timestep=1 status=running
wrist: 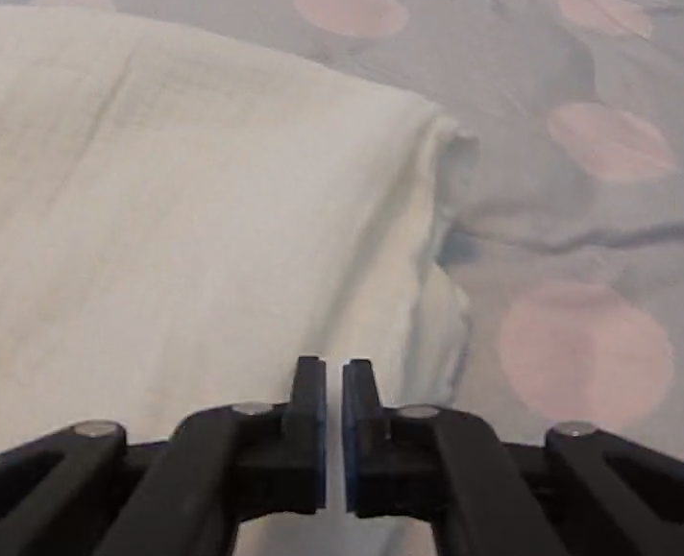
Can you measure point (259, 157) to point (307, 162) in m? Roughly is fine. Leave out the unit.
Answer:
0.02
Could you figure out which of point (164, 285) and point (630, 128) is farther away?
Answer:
point (630, 128)
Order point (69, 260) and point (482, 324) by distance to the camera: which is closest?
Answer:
point (69, 260)
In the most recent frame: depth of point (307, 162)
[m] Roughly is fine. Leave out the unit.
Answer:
0.24
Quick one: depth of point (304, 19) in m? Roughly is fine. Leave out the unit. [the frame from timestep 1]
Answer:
0.42
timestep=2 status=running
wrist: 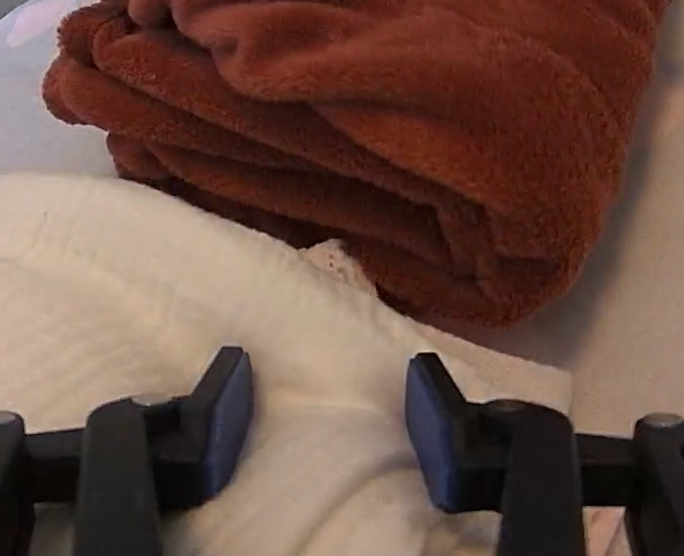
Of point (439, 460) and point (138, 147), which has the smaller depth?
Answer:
point (439, 460)
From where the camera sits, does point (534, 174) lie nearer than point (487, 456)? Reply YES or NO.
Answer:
NO
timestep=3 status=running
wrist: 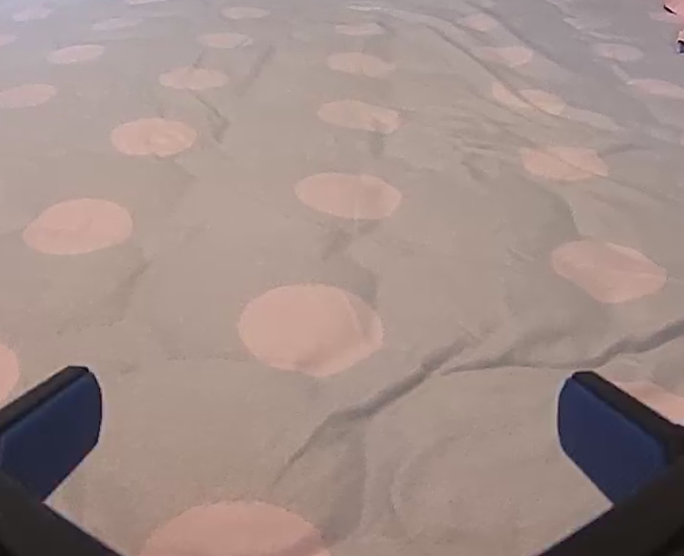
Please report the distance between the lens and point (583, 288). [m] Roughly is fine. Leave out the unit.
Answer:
0.40
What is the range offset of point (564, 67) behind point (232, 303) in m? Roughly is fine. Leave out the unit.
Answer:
0.38
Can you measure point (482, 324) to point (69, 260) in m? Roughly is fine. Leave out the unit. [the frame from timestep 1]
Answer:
0.16
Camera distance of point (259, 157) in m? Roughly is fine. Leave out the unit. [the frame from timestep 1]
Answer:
0.25
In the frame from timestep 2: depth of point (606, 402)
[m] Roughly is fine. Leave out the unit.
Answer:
0.21
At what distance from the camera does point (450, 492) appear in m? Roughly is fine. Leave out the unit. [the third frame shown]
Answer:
0.28
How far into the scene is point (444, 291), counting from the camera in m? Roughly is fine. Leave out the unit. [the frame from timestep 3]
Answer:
0.40
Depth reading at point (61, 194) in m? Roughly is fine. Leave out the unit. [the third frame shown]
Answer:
0.49
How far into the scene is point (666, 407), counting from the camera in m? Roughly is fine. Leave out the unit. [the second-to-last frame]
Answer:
0.20
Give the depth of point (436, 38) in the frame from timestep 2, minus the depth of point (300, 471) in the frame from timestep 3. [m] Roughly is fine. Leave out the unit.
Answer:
-0.10
